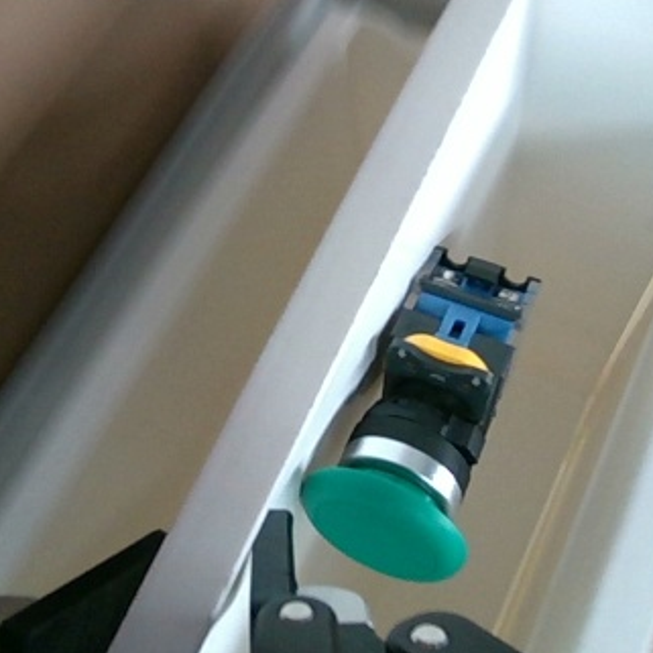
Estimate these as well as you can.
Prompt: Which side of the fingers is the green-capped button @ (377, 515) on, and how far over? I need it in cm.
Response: 3 centimeters to the right to line up with the green-capped button @ (377, 515).

